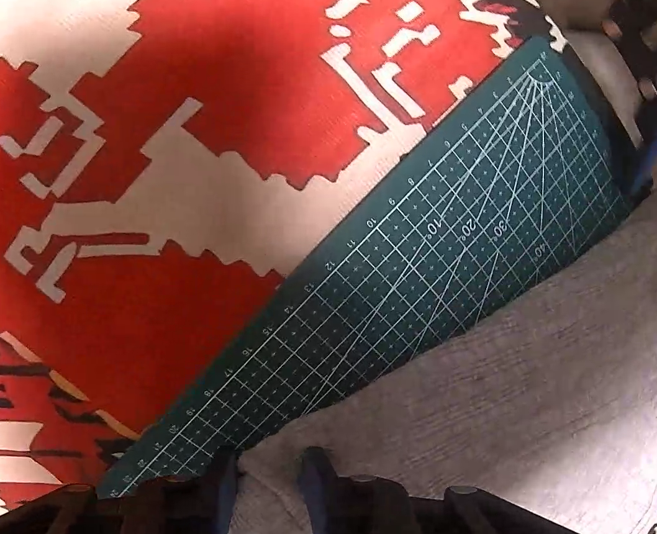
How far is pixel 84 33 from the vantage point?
0.129 m

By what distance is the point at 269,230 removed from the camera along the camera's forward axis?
0.156 metres

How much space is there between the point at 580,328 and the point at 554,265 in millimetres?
29

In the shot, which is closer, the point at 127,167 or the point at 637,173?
the point at 127,167

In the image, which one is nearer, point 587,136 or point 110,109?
point 110,109

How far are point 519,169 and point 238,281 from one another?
0.382 ft

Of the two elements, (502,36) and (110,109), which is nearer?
(110,109)

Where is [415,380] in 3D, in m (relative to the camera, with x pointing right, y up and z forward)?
(0.032, -0.040, 0.163)

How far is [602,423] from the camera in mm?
177

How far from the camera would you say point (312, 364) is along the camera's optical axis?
16.6 centimetres

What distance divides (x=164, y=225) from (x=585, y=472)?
0.687ft

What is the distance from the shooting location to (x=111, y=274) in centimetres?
14.5

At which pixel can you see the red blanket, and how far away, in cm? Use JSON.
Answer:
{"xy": [89, 104], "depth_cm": 13.4}

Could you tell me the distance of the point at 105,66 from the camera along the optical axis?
0.436 feet

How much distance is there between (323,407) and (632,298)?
146 mm

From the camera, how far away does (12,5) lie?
11.9 centimetres

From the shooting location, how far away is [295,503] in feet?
0.493

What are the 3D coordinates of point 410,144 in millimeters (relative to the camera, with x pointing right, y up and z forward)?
(30, 44, 162)
